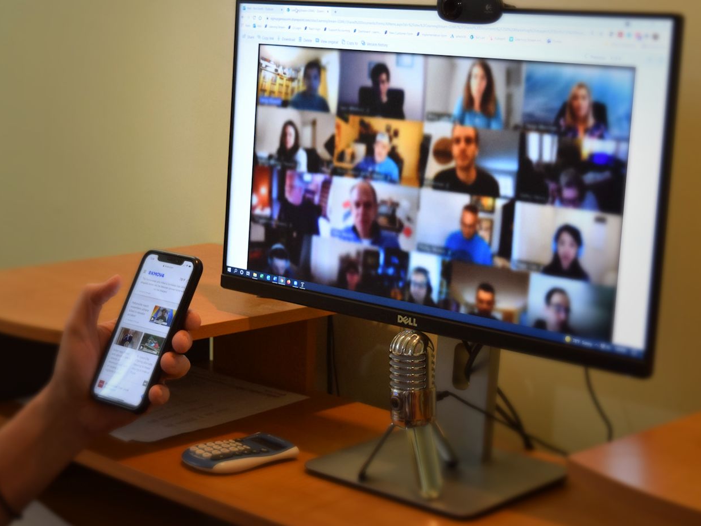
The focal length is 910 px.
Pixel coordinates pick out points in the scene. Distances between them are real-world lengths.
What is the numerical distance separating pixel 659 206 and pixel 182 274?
1.67 feet

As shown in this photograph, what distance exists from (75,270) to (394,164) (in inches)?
23.8

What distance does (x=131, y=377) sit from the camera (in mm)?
977

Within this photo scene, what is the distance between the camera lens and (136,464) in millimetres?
943

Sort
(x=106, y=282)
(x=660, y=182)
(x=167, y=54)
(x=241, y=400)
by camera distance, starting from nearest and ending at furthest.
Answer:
(x=660, y=182)
(x=106, y=282)
(x=241, y=400)
(x=167, y=54)

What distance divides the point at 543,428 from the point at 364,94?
458 millimetres

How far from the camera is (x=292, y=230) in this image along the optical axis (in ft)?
3.27

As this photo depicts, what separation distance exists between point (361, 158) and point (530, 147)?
0.19 m

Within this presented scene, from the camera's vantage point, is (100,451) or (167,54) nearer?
(100,451)

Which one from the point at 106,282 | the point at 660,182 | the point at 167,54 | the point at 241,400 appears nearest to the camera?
the point at 660,182

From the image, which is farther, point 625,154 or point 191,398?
point 191,398

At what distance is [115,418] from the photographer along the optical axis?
39.3 inches

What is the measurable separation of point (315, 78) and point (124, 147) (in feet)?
2.64

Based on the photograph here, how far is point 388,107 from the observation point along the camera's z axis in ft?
2.97

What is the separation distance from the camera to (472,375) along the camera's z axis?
0.93 meters

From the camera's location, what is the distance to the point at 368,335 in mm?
1230

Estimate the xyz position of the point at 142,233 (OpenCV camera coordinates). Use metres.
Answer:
(-0.38, -0.05, 1.66)

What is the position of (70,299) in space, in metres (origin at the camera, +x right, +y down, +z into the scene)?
(-0.35, 0.05, 1.13)

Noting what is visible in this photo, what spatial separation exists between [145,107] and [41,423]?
787 mm

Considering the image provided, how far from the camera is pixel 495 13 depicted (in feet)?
2.73

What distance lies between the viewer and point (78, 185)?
181cm

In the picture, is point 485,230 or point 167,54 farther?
point 167,54

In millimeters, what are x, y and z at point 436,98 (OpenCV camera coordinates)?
(82, -157, 870)
